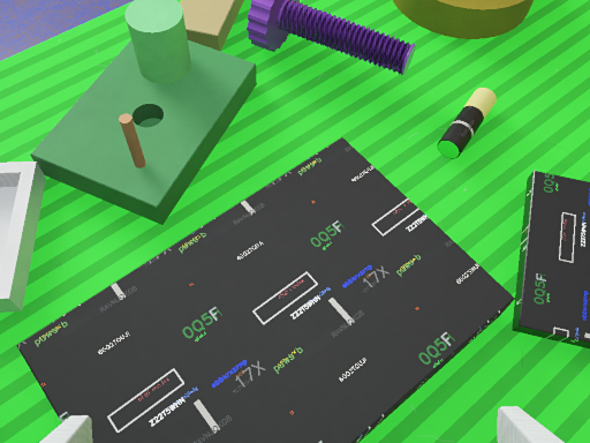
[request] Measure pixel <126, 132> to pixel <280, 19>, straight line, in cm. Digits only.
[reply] 13.3
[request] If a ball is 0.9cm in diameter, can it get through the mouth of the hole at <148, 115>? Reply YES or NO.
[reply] YES
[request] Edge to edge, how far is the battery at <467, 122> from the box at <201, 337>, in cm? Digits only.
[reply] 5.0
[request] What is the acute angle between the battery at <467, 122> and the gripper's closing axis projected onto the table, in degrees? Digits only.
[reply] 54
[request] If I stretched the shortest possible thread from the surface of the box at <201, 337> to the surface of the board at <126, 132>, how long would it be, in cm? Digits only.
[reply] 2.6
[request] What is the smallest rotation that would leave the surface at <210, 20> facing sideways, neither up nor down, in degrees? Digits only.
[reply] 90
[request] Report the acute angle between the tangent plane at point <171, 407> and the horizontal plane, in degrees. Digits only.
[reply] 0
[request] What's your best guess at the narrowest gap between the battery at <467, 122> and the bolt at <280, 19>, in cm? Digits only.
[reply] 4.0
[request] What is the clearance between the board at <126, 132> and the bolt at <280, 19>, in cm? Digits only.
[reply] 1.7
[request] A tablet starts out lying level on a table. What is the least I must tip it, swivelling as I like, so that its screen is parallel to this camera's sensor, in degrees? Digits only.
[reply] 31
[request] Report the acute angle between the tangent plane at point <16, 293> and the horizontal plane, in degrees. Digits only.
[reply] 90
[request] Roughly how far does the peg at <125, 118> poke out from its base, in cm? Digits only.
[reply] 3.6
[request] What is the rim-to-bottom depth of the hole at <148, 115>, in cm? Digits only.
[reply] 1.2
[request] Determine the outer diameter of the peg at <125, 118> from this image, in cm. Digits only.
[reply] 0.6
